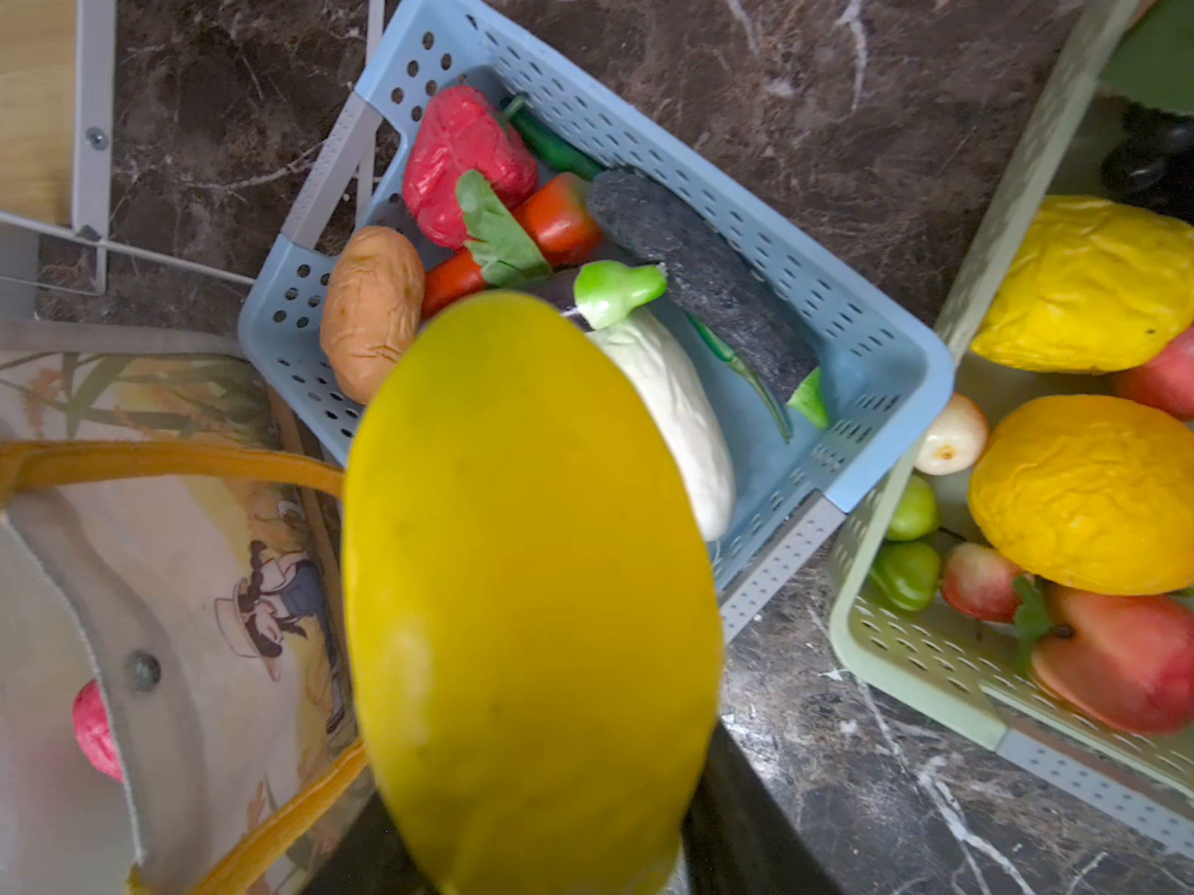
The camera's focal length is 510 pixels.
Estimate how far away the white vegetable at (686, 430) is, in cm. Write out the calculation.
True span ≈ 10.4 cm
Edges: (623, 320), (733, 512)
Span in the image = √((733 − 623)² + (512 − 320)²) = 221 px
Distance from the camera = focal length × true span ÷ span in the image = 510 × 10.4 ÷ 221 = 24.0 cm
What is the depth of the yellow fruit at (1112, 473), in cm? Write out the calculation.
True span ≈ 6.8 cm
Edges: (1088, 590), (1128, 400)
Span in the image = √((1128 − 1088)² + (590 − 400)²) = 194 px
Distance from the camera = focal length × true span ÷ span in the image = 510 × 6.8 ÷ 194 = 17.9 cm
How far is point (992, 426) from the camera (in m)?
0.24
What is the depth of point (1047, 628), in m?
0.21
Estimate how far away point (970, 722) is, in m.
0.18
